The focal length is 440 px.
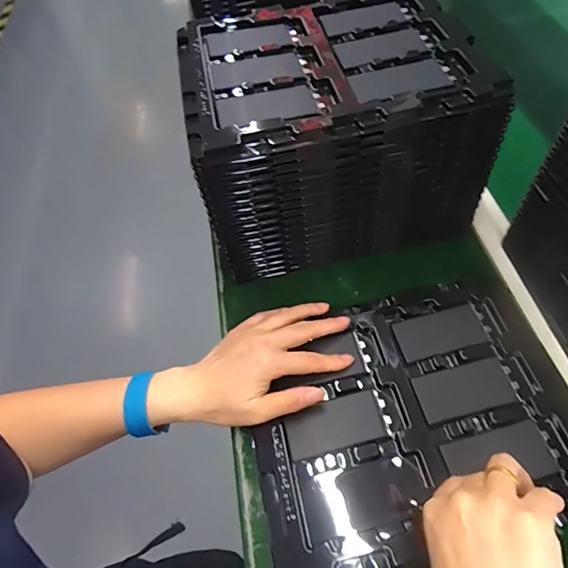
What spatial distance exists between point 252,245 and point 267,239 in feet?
0.057

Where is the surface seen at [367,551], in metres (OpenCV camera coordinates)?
(0.063, 0.200, 0.343)

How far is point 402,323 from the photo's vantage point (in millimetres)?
439

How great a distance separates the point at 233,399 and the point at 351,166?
0.224 meters

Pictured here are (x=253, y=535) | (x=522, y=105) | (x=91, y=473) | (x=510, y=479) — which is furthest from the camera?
(x=522, y=105)

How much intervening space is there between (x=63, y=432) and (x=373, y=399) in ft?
0.887

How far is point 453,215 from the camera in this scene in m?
0.455

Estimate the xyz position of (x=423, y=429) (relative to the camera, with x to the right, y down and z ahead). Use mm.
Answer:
(120, 124, 383)

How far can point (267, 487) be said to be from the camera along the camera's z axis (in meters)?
0.381

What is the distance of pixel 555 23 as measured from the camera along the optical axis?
2.466 ft

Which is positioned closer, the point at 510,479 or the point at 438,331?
the point at 510,479

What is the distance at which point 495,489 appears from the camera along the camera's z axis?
0.249 metres

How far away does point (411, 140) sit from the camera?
0.366 m

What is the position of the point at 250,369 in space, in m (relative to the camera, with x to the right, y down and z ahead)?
(-0.029, 0.073, 0.389)

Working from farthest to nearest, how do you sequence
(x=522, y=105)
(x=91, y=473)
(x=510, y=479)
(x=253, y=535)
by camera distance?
1. (x=522, y=105)
2. (x=91, y=473)
3. (x=253, y=535)
4. (x=510, y=479)

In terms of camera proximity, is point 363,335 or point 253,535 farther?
point 363,335

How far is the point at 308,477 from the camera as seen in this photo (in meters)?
0.375

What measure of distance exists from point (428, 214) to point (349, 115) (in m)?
0.150

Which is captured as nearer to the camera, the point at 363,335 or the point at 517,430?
the point at 517,430

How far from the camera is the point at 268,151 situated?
349 millimetres

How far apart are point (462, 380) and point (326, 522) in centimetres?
16.8

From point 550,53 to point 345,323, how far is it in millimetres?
725

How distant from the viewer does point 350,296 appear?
1.526 feet
